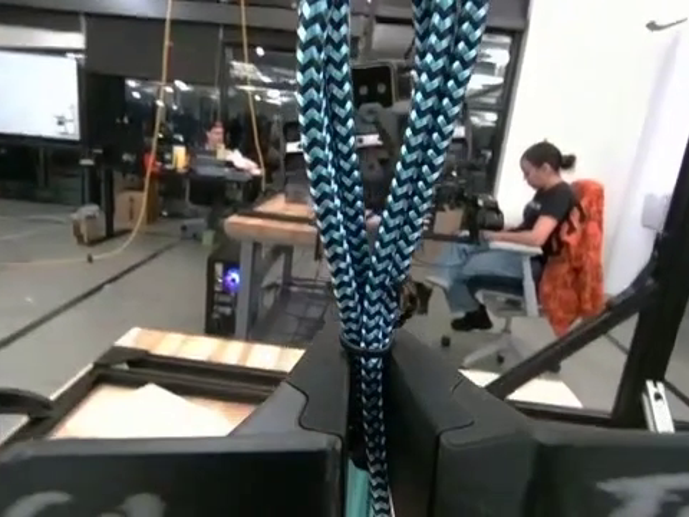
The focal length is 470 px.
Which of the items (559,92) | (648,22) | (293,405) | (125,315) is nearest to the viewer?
(293,405)

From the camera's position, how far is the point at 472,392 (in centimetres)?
7.2

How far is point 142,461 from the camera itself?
0.034 meters

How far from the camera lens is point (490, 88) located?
4819mm

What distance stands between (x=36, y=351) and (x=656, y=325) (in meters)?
2.512

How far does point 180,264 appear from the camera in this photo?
3756mm

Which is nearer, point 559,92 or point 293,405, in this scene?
point 293,405

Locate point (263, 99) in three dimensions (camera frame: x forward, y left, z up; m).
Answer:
(4.571, 0.811, 1.572)

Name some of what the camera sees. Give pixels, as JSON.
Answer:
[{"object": "teal-blue cable", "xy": [345, 187]}]

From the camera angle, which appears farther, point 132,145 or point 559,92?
point 559,92

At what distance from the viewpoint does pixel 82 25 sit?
4224 millimetres

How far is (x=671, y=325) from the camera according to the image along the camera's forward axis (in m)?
0.595

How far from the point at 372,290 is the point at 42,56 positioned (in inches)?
206.68

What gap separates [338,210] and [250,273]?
1964mm

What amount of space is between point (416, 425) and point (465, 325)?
9.689ft

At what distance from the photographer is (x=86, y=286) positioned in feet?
9.967

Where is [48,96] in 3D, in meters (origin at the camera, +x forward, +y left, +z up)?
(4.174, 2.792, 1.522)

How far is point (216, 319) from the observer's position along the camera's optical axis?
8.090 feet
